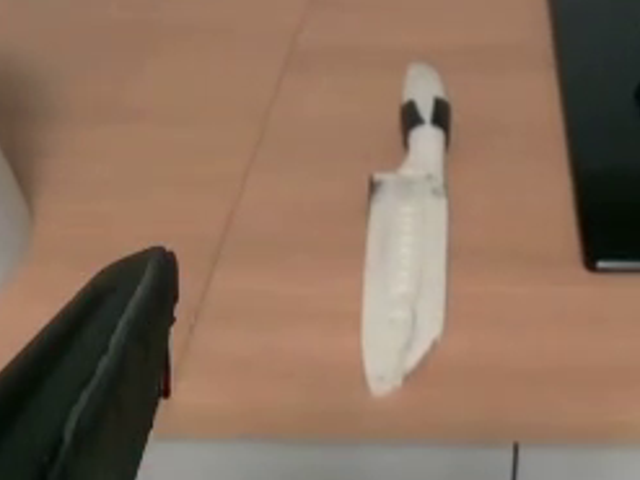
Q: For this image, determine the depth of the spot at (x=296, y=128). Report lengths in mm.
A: 549 mm
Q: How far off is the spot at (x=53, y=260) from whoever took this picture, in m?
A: 0.48 m
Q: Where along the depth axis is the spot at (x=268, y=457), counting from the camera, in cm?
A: 43 cm
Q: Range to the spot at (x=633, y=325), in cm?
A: 40 cm
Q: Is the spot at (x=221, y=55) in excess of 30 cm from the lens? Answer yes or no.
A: yes
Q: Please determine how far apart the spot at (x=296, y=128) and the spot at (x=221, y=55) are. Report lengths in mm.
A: 108 mm
